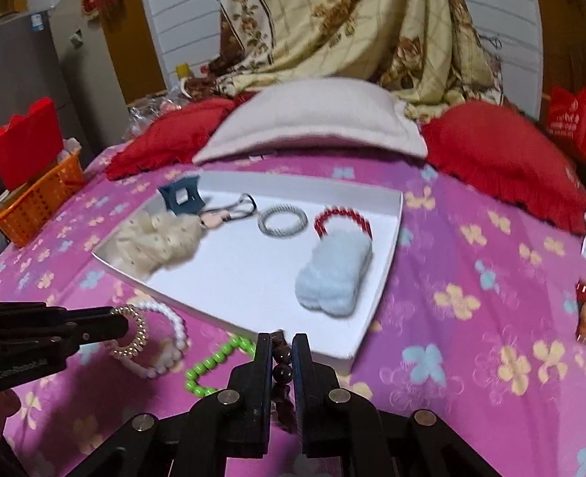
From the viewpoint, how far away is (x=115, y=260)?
1.055ft

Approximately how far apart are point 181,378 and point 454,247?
0.293 m

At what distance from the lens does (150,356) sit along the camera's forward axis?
206 millimetres

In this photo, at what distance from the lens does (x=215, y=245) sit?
0.313 metres

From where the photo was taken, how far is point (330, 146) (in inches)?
19.95

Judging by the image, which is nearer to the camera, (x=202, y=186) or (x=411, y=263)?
(x=411, y=263)

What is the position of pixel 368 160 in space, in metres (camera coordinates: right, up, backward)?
(0.127, 0.132, -0.441)

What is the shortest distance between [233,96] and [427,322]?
3.030 feet

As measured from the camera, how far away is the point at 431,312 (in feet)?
0.679

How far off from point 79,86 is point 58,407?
196.8 centimetres

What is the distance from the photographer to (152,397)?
175 millimetres

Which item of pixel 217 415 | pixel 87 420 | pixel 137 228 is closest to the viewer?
pixel 217 415

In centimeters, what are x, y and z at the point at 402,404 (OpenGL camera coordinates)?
(7.8, -11.1, -15.4)

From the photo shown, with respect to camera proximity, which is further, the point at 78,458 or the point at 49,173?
the point at 49,173

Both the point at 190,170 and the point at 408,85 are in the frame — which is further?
the point at 408,85

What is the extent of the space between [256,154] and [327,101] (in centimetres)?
17.0

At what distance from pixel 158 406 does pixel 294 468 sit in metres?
0.117

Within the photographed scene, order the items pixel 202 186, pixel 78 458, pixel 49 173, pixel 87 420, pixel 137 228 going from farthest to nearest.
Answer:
pixel 49 173, pixel 202 186, pixel 137 228, pixel 87 420, pixel 78 458

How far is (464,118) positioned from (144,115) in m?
1.003

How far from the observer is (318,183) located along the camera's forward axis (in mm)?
338

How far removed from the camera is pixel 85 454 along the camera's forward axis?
0.414ft

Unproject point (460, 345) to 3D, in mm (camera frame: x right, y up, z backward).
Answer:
(137, -80, -180)

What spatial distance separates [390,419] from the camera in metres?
0.064
